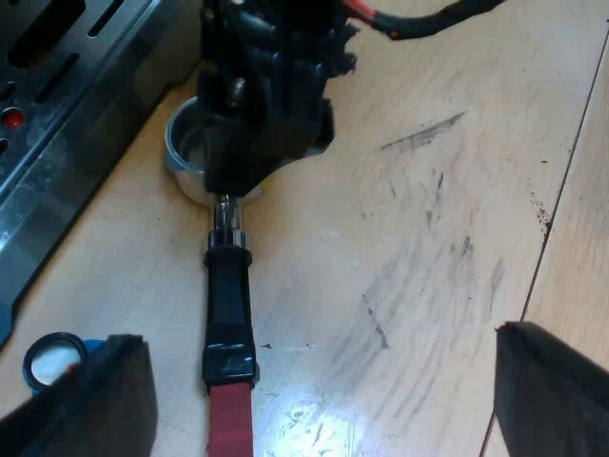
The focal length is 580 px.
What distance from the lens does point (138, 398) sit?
109mm

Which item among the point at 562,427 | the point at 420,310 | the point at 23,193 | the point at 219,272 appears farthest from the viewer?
the point at 420,310

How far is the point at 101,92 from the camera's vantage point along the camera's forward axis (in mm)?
296

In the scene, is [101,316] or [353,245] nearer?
[101,316]

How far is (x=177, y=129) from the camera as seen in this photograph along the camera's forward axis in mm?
320

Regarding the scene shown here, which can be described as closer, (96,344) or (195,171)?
(96,344)

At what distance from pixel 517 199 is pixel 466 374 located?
121mm

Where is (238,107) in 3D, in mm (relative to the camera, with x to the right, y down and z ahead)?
(-28, -51, 218)

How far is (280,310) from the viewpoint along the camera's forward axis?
0.316 m

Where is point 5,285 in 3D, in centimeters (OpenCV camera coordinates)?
(-14.1, 1.9, 26.7)

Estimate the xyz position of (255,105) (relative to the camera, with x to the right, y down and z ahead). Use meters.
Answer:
(-0.020, -0.049, 0.207)

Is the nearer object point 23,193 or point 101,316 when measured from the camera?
point 23,193

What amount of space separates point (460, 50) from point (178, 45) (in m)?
0.199

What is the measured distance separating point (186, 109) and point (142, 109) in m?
0.028

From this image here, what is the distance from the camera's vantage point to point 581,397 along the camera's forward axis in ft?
0.287

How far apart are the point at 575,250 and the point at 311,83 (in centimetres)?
22.9

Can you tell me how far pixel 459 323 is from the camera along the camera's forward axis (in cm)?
32.7

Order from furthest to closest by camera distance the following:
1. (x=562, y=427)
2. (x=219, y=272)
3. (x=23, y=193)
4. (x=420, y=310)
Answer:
1. (x=420, y=310)
2. (x=219, y=272)
3. (x=23, y=193)
4. (x=562, y=427)

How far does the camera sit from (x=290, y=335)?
0.311 meters

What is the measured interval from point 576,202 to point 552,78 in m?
0.100

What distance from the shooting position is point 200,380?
0.296 metres

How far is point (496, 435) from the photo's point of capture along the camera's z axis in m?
0.303

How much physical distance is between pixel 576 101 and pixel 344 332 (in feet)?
0.792
